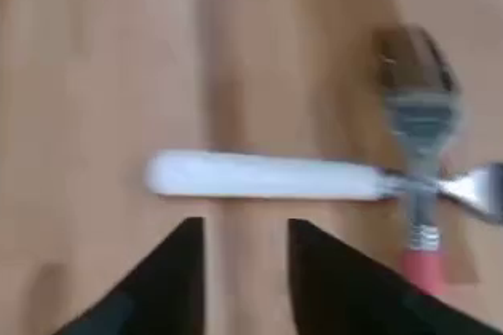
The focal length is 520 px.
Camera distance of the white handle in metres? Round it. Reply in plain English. Depth: 0.19 meters.
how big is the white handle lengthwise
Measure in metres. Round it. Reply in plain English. It's about 0.09 meters long.
